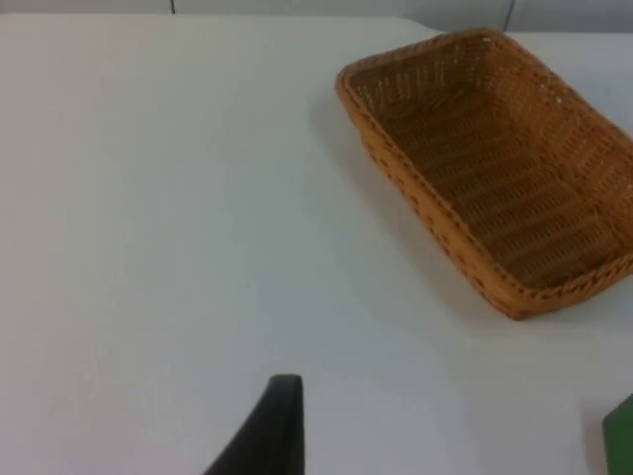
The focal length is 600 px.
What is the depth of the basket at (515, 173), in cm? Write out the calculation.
True size ≈ 18.2 cm
Opposite edges: (422, 221), (580, 98)
Size in the image = √((580 − 422)² + (221 − 98)²) = 200 px
Distance from the camera = focal length × true size / size in the image = 600 × 18.2 / 200 = 54.6 cm
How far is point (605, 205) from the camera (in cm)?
53.6
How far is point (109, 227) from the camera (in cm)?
51.2
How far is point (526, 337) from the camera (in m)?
0.475
